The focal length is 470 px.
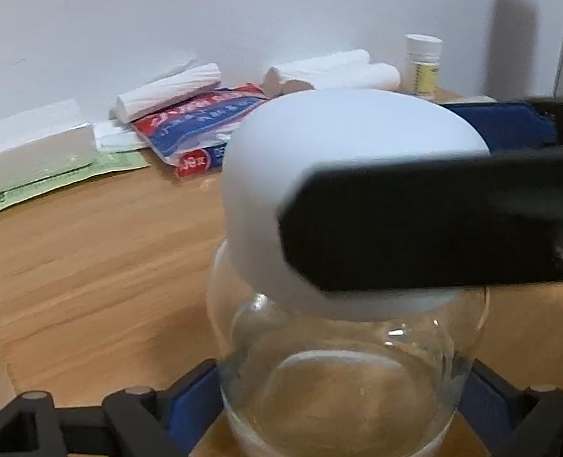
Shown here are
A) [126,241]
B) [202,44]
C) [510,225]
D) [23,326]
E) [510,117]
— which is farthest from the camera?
[202,44]

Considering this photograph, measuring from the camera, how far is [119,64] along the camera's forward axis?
1.280 feet

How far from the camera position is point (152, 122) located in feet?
1.219

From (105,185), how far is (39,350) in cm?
15.5

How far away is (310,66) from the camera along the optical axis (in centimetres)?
47.1

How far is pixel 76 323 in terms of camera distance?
19.9 cm

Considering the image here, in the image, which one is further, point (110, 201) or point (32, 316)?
point (110, 201)

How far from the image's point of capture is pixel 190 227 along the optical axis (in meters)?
0.266

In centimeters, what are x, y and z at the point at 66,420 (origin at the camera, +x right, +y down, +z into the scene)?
(-4.6, 3.9, 8.5)

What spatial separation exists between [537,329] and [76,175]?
31.0 cm

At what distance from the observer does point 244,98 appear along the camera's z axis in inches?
14.97

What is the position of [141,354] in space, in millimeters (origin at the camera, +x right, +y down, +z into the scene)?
(-59, 51, 185)

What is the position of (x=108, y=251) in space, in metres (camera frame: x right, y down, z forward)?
(-0.095, 0.012, 0.247)

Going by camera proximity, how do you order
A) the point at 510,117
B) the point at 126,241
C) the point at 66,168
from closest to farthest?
the point at 510,117, the point at 126,241, the point at 66,168

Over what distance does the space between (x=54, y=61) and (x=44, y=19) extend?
0.128 ft

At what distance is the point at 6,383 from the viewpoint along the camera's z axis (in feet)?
0.440

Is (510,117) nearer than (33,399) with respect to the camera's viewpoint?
No

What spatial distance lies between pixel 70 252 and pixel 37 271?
2.3 centimetres

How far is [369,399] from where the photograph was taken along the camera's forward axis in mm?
90

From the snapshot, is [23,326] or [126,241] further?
[126,241]

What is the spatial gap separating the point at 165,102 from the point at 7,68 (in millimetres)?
147

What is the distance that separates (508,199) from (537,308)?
18.1 cm

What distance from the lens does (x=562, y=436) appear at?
6.9 cm
